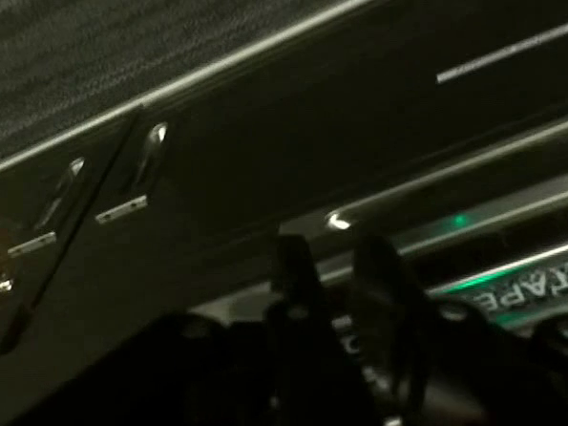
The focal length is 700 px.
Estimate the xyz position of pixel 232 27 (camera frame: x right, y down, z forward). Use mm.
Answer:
(-86, -300, 1150)

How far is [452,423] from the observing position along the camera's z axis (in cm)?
10.3

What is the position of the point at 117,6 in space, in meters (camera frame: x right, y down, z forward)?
(-0.268, -0.332, 1.125)

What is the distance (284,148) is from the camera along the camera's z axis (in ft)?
1.849

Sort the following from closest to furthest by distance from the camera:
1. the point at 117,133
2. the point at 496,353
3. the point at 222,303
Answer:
1. the point at 496,353
2. the point at 222,303
3. the point at 117,133

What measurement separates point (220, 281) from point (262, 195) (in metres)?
0.106

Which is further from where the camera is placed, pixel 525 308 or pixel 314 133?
pixel 314 133

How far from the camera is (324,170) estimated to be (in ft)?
1.599

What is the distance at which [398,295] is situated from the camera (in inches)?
5.45

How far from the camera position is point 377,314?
14.1cm

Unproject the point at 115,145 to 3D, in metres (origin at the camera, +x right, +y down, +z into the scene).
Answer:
(-0.202, -0.080, 0.825)

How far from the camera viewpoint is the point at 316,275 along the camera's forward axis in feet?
0.490

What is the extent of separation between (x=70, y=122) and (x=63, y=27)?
0.539 ft

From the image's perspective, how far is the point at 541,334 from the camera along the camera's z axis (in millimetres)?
124

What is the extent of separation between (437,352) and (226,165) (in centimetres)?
48.3

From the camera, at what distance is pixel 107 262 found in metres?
0.508

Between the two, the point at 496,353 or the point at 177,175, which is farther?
the point at 177,175

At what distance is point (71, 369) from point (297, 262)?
0.266m

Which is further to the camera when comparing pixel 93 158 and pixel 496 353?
pixel 93 158

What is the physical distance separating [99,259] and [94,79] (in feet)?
2.407

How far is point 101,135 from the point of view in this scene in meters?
0.911

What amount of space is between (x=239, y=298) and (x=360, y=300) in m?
0.227

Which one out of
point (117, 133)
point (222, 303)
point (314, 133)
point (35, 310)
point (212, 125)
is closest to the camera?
point (222, 303)
